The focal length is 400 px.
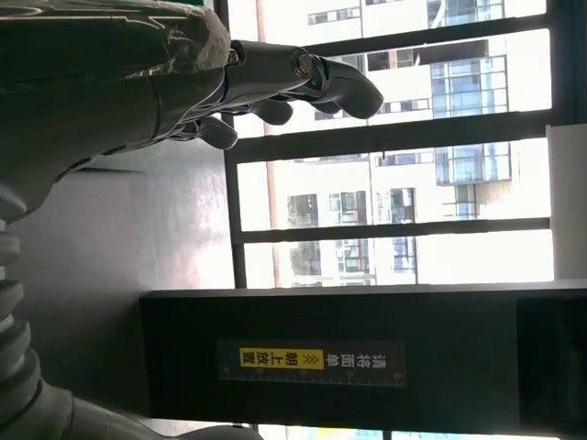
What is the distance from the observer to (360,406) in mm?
400

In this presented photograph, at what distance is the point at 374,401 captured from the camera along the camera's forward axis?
39.7 cm

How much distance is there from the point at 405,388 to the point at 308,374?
0.317 feet

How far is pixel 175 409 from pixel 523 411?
35.4 cm

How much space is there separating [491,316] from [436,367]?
0.233 ft

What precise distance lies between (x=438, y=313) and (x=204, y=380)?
25.4cm

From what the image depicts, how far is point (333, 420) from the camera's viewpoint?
1.332ft

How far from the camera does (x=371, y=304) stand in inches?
15.42

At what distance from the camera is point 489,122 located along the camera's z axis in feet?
7.40

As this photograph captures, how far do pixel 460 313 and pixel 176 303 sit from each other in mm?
290

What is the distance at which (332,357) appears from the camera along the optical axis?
401 millimetres

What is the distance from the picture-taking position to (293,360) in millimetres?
408

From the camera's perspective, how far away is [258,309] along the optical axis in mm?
411

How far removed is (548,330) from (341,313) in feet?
0.62

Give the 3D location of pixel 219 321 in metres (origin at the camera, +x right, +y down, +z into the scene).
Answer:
(-0.079, 0.108, 0.419)

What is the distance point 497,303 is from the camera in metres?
0.37

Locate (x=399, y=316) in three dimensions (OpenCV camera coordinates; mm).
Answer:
(103, 94, 388)

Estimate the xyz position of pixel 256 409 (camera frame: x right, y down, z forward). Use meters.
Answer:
(-0.040, 0.202, 0.418)
